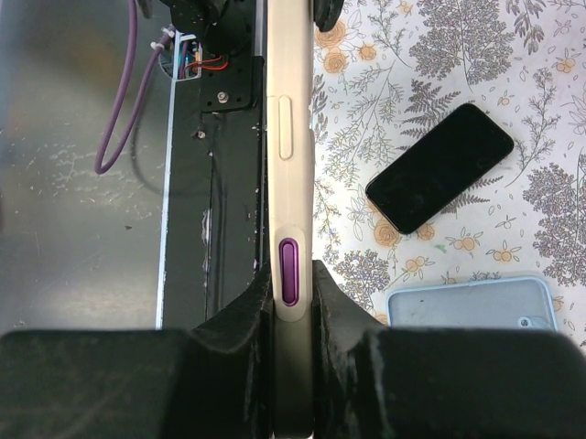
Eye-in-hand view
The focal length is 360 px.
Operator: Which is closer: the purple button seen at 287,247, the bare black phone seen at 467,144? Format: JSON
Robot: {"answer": "purple button"}
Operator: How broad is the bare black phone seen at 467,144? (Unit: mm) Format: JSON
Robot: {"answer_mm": 69}
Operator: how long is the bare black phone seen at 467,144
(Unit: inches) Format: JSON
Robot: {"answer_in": 5.8}
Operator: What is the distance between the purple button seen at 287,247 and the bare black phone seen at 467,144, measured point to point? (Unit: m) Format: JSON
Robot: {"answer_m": 0.337}
